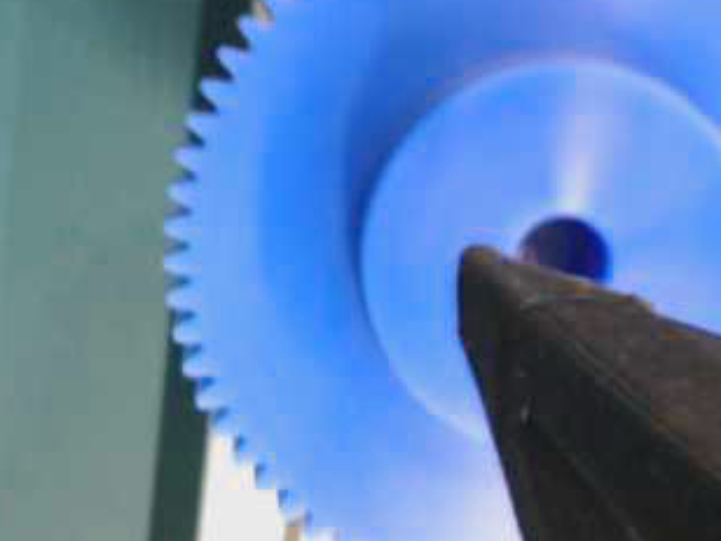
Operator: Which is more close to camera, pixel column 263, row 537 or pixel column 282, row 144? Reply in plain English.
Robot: The closer one is pixel column 282, row 144.
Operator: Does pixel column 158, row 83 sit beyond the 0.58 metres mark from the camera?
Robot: No.
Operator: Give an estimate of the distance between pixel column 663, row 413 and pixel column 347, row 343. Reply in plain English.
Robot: approx 0.086 metres
